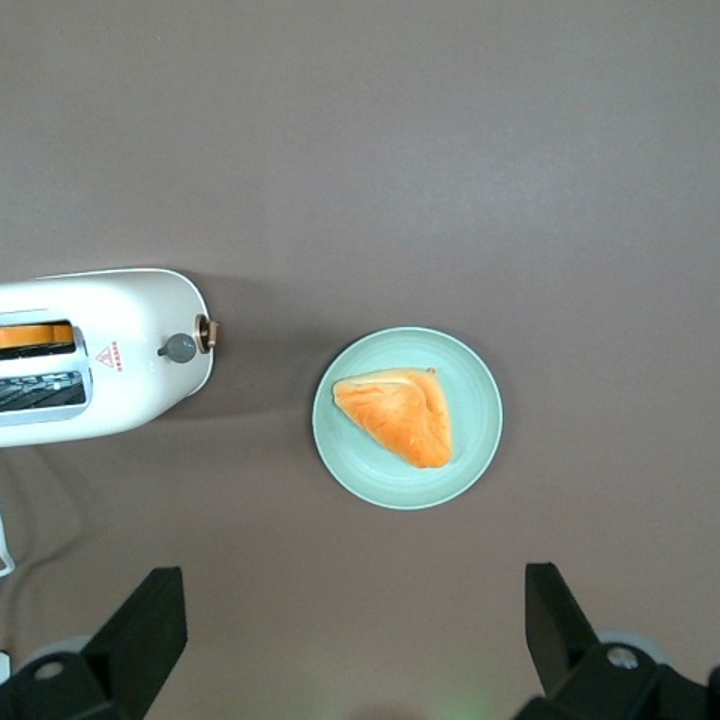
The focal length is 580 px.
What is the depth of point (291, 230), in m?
0.59
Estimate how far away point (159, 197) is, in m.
0.58
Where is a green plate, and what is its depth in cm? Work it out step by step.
Position in the image: (381, 479)
Edge pixels: (312, 418), (501, 418)
Size in the image = 501 - 312 = 189 px
True size ~ 20.0 cm
Distance from the camera = focal length * true size / size in the image = 580 * 20.0 / 189 = 61.4 cm
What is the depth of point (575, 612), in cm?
11.0
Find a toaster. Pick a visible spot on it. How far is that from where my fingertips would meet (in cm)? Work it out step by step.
Where the fingertips would meet: at (360, 560), depth ~ 15.5 cm
Toaster: at (98, 351), depth ~ 44.8 cm
Forward = object depth - fingertip depth = 44.8 - 15.5 = 29.3 cm
Right of the fingertips ~ -22.3 cm
Down from the fingertips ~ -6.1 cm
Distance = sqrt(forward**2 + right**2 + down**2) = sqrt(29.3**2 + (-22.3)**2 + (-6.1)**2) = 37.3 cm
